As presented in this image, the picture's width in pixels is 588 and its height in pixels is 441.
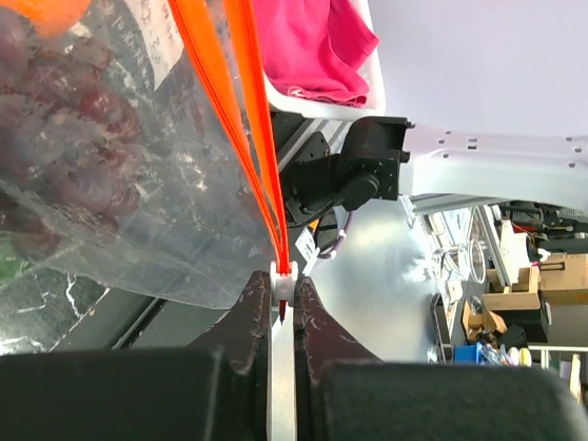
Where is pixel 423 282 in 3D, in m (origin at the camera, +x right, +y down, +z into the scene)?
(0.257, 0.123, 0.816)

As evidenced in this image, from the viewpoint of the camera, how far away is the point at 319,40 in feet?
1.72

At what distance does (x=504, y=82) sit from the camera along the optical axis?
0.63 meters

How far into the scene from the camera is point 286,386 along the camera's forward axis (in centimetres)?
45.7

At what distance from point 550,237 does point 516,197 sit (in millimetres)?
1098

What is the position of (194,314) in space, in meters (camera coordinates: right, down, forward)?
(-0.092, 0.087, 0.375)

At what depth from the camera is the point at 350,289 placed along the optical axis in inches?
23.59

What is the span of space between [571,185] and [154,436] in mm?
428

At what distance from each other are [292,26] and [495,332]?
12.810 feet

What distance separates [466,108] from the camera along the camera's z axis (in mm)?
675

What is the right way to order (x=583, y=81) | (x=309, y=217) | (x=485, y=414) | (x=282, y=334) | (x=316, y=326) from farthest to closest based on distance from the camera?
(x=583, y=81) > (x=309, y=217) > (x=282, y=334) > (x=316, y=326) > (x=485, y=414)

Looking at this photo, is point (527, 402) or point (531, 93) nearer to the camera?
point (527, 402)

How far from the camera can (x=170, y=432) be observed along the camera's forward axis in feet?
0.13

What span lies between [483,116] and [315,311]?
66.7 cm

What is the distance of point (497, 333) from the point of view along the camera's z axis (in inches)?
145.12

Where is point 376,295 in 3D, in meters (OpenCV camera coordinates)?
(0.132, 0.121, 0.657)

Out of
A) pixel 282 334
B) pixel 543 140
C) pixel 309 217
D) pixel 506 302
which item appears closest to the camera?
pixel 543 140

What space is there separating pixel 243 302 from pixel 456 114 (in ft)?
2.20

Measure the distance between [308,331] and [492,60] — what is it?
653mm

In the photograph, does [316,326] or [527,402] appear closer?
[527,402]

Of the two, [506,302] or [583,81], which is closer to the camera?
[583,81]

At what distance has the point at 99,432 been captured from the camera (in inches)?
1.20

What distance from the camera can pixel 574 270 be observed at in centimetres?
430.9
